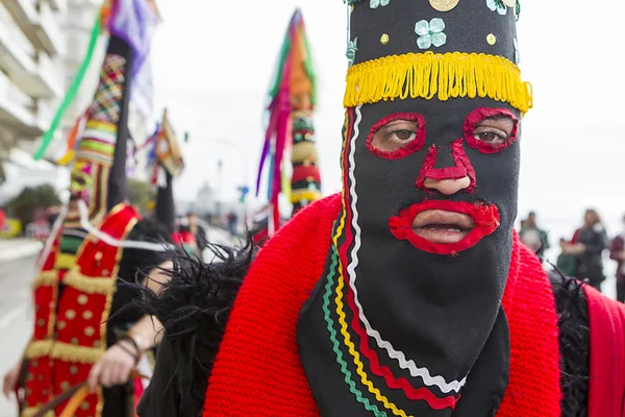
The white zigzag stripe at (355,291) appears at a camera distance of 37.1 inches.
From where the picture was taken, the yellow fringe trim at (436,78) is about 36.4 inches away.
